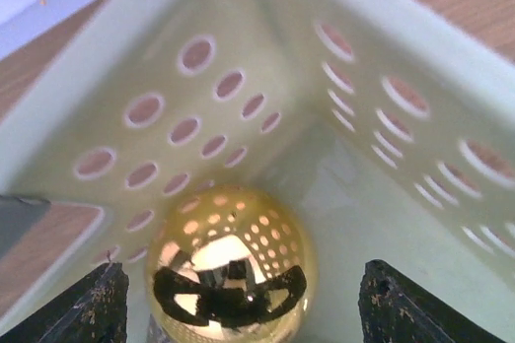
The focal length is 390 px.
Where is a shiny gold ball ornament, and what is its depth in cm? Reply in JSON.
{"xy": [233, 269], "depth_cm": 9.6}
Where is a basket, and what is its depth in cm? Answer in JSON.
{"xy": [255, 60], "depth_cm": 8.5}
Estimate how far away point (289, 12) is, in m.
0.068
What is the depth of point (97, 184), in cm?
8.2
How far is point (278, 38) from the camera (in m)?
0.082
